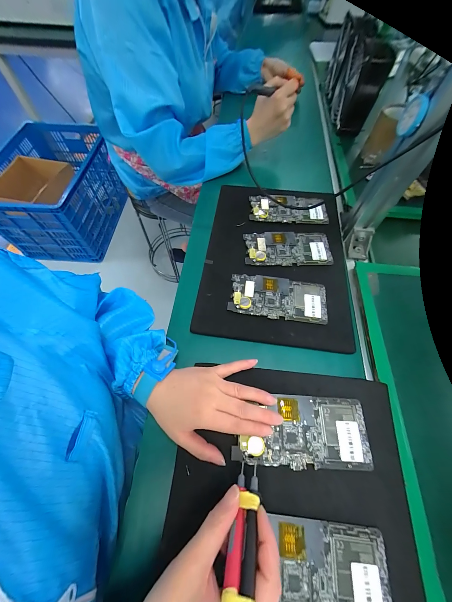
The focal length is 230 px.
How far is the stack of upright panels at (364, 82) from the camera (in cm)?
56.2
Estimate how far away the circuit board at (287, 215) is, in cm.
45.6
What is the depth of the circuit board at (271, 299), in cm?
36.5
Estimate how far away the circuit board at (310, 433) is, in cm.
26.2
